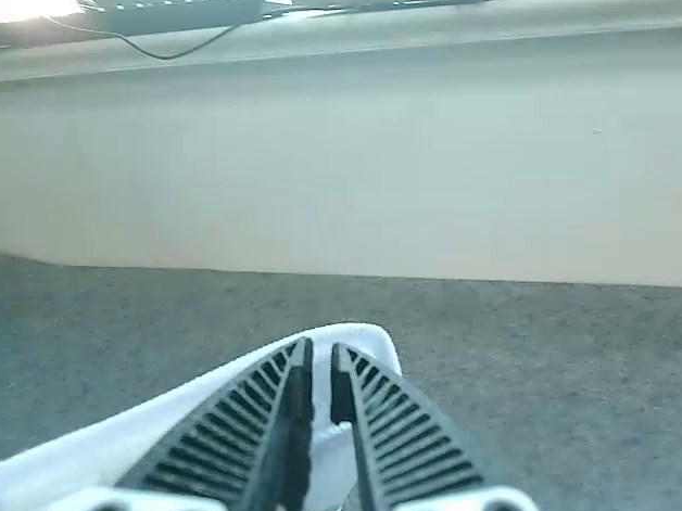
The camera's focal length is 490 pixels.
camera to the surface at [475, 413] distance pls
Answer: About 358 mm from the camera.
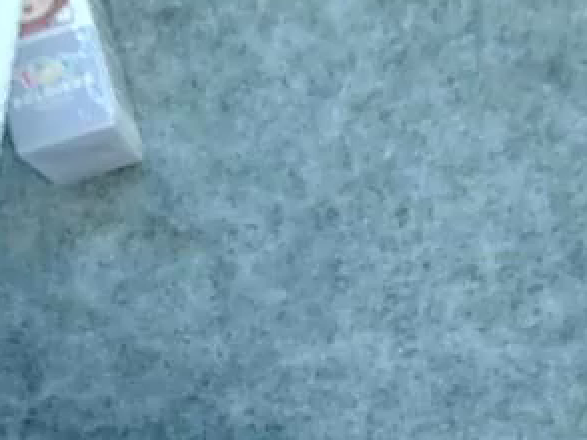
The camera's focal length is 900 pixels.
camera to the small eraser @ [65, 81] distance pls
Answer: About 140 mm from the camera.
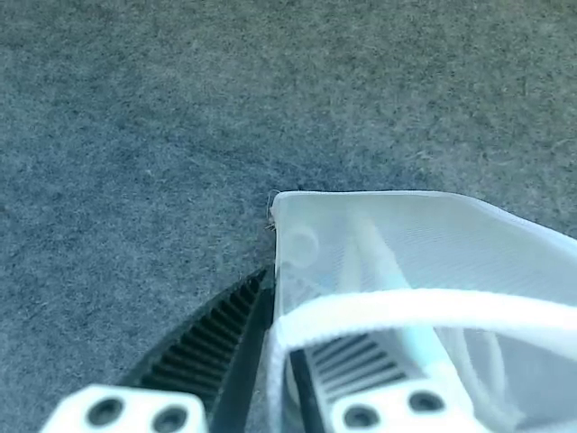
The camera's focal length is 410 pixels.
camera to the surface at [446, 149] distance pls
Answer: About 282 mm from the camera.
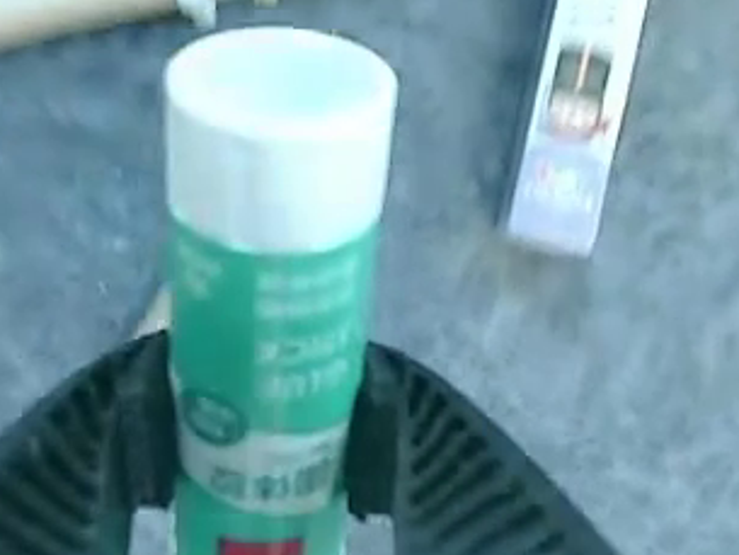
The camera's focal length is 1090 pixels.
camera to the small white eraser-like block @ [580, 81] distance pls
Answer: About 200 mm from the camera.
